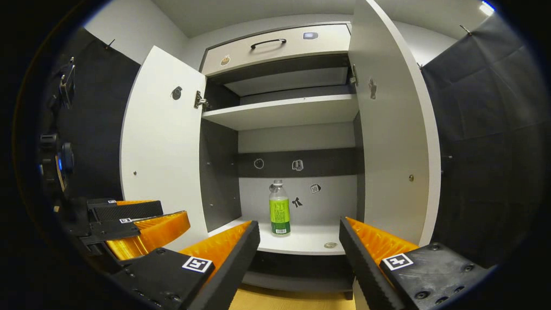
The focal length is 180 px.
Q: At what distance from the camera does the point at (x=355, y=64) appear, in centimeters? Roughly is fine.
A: Approximately 32 centimetres
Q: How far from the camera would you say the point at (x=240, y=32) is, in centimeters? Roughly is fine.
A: Approximately 130 centimetres
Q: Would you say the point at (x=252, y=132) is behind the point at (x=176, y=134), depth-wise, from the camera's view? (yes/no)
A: Yes
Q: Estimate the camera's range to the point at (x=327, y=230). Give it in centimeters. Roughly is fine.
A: Approximately 52 centimetres
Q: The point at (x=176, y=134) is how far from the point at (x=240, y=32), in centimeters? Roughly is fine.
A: Approximately 157 centimetres
